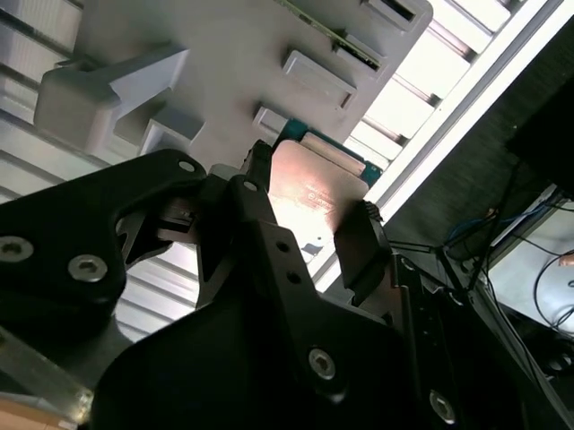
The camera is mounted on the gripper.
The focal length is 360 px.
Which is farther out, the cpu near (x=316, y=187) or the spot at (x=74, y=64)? the spot at (x=74, y=64)
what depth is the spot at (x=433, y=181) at 49.2 inches
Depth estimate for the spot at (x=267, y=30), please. 10.1 inches
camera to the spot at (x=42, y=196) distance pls 2.9 inches
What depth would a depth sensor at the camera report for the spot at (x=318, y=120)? 11.3 inches
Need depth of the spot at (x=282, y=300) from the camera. 2.8 inches
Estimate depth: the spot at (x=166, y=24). 10.1 inches
